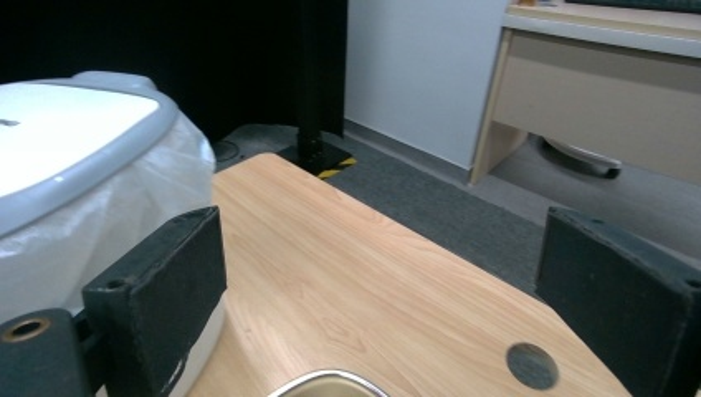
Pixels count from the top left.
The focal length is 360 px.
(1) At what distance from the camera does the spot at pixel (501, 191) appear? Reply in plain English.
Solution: The camera is 158 centimeters from the spot at pixel (501, 191).
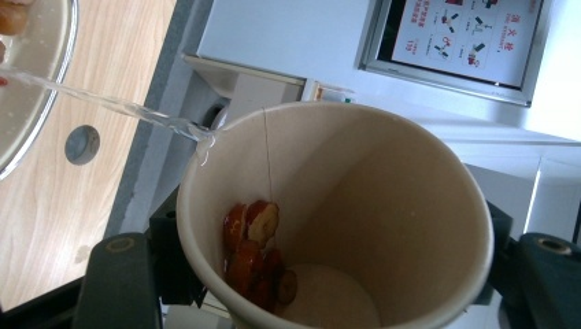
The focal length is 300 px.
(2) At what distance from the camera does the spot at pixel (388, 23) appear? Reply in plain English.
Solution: The camera is 142 centimeters from the spot at pixel (388, 23).
